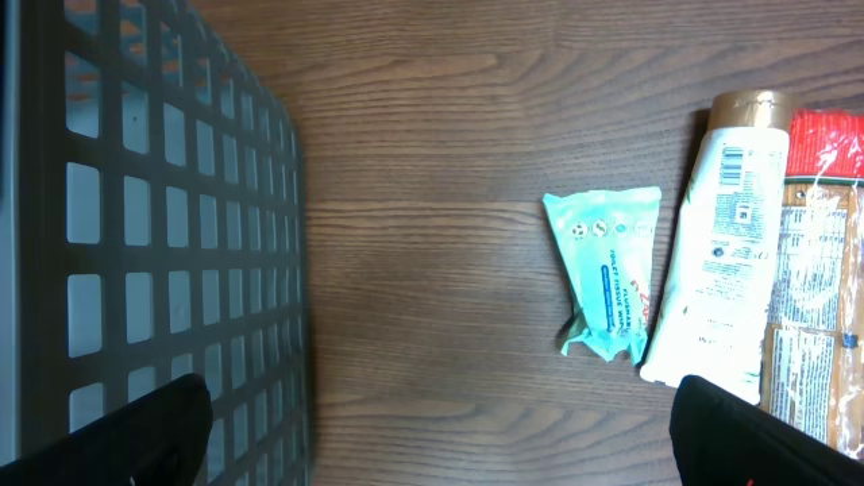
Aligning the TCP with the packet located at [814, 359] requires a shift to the right.
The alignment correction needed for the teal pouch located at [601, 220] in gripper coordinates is 0.121 metres to the right and 0.051 metres down.
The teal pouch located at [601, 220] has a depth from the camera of 0.315 metres.
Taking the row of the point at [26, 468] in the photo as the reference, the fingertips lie above it.
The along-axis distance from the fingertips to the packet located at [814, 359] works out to 0.154 metres.
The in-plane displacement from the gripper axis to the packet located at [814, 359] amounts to 0.252 metres to the right and 0.122 metres down.
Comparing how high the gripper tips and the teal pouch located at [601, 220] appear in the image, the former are lower.
